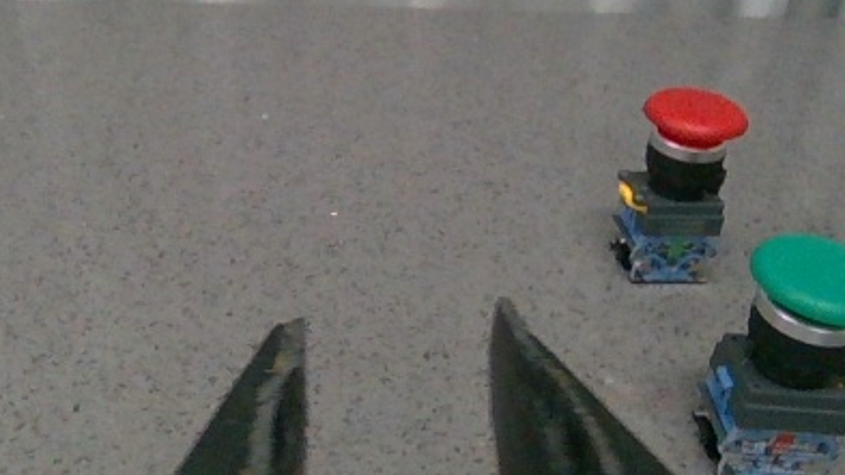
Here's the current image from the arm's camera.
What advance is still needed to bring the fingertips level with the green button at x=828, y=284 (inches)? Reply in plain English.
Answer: The fingertips would draw even with the green button at x=828, y=284 after a forward move of 4.4 in.
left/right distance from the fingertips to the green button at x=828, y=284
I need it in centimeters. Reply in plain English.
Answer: Lining my fingers up with the green button at x=828, y=284 takes a sideways move of 13.9 cm to the right.
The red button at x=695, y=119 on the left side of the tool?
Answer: no
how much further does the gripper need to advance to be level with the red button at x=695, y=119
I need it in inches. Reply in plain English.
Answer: For the fingertips to be even with the red button at x=695, y=119, the arm must advance 8.3 in.
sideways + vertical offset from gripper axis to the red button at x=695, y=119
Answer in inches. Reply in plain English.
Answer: To center the red button at x=695, y=119 on the tool axis, the gripper moves 5.5 in to the right and 3.3 in down.
